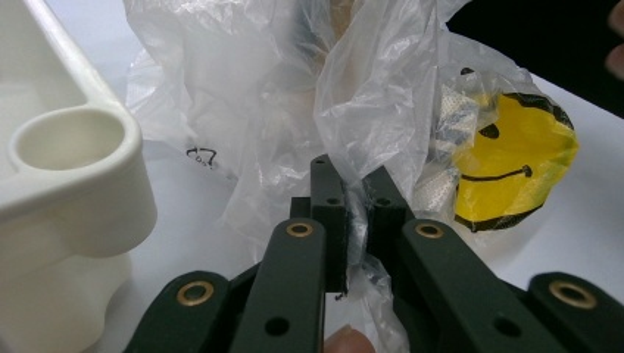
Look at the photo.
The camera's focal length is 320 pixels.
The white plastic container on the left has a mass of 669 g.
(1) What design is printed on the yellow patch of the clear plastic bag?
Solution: It has a smiley face drawn in black lines.
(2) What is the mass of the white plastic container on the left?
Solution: 669 g
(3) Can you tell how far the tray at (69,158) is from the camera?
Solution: 58 mm.
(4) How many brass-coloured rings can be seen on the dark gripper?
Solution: Four
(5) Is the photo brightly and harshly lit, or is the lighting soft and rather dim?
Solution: The lighting is soft and rather dim, with greyish tones on the white surface.
